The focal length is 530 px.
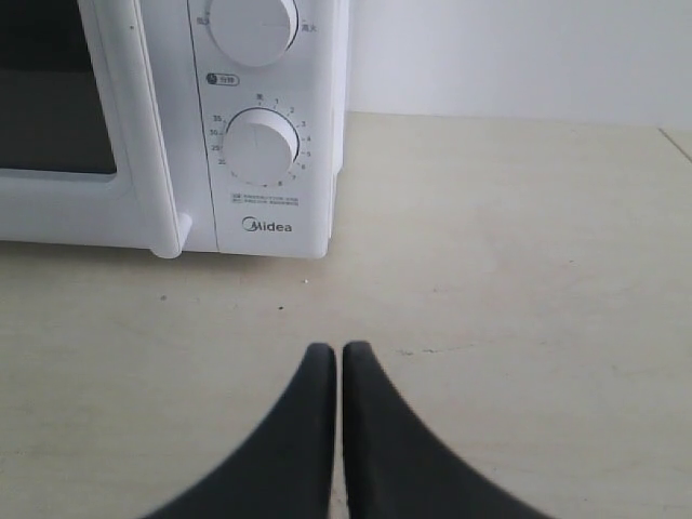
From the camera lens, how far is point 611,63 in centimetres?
58.9

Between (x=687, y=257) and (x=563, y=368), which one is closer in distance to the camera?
(x=563, y=368)

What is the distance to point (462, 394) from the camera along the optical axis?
315mm

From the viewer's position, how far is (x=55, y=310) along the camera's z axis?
14.27 inches

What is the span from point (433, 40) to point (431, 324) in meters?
0.359

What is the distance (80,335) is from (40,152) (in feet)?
0.424

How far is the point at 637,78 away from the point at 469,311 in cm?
39.9

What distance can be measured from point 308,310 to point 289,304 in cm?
1.6

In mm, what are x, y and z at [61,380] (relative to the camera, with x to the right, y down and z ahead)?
(-166, 84, 316)

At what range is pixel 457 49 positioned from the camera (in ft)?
1.941

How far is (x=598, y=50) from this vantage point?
0.581 m

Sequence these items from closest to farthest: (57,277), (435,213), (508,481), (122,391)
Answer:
1. (508,481)
2. (122,391)
3. (57,277)
4. (435,213)

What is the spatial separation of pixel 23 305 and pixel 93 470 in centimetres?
15.0

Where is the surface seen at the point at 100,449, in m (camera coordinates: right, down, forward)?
(-0.127, 0.111, 0.281)

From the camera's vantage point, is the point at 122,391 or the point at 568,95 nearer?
the point at 122,391

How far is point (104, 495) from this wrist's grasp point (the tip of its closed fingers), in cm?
20.5

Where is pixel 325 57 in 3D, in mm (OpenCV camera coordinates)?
(-10, -101, 301)

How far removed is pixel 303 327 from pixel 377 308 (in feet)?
0.178

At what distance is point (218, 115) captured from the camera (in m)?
0.322

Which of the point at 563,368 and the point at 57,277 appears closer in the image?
the point at 563,368

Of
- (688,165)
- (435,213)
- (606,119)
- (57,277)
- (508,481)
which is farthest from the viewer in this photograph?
(606,119)

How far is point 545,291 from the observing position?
39.2cm

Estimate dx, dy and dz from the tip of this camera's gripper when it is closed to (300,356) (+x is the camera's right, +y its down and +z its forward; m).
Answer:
(-0.027, 0.043, 0.215)

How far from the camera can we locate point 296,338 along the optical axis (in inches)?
13.64

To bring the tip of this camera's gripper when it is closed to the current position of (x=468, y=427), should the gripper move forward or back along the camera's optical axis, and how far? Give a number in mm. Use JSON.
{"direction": "forward", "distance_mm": 177}

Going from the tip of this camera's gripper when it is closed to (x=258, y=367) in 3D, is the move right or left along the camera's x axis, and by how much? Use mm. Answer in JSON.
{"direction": "left", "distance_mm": 52}

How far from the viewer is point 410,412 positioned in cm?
8.5
